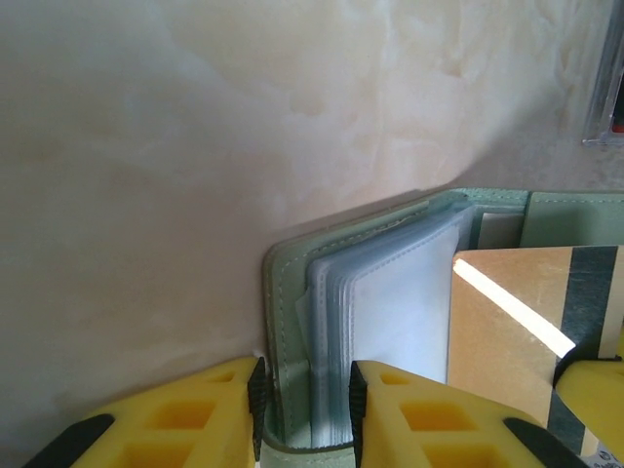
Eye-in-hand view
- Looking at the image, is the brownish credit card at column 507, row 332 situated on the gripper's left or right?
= right
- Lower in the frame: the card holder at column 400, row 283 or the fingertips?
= The fingertips.
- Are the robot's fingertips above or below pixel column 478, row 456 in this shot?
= Above.
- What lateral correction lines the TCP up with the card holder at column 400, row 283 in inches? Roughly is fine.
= right 1
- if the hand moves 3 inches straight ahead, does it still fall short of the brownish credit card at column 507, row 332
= No.
